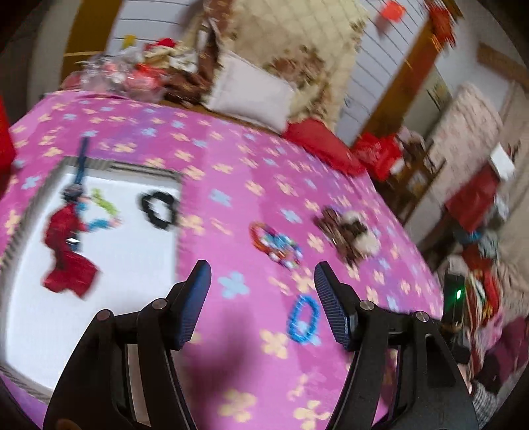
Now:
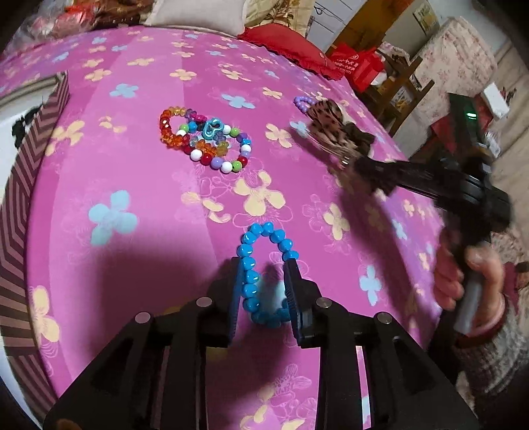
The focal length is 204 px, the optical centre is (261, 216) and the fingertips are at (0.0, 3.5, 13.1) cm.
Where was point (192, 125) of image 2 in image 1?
[270, 237]
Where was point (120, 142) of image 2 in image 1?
[230, 241]
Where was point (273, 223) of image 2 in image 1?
[311, 297]
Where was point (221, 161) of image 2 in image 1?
[286, 261]
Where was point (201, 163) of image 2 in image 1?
[276, 262]
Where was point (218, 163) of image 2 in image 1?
[284, 262]
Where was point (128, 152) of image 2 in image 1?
[237, 249]
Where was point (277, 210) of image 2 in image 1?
[314, 291]
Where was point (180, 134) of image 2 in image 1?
[265, 243]
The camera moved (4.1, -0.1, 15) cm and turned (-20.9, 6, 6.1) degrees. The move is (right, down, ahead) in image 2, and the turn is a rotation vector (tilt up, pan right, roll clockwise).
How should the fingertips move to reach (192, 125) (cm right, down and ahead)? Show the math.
Same point in image 1: (270, 237)
Lens distortion: too large to triangulate
Estimated depth ≈ 16.7 cm
Right of the camera ≈ -6.3 cm
Down from the camera ≈ -8.3 cm
From the fingertips = (right, down, depth) - fingertips = (-6.3, -8.3, 16.7) - (0.0, 3.5, 13.1) = (-6.3, -11.8, 3.6) cm
Between the fingers? no
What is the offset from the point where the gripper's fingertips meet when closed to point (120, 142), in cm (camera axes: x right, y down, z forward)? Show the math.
Same point in image 1: (230, 241)
Lens distortion: too large to triangulate
Estimated depth ≈ 13.2 cm
Right of the camera ≈ -11.8 cm
Down from the camera ≈ -6.1 cm
From the fingertips = (right, down, depth) - fingertips = (-11.8, -6.1, 13.2) - (0.0, 3.5, 13.1) = (-11.8, -9.6, 0.1) cm
Between the fingers? no
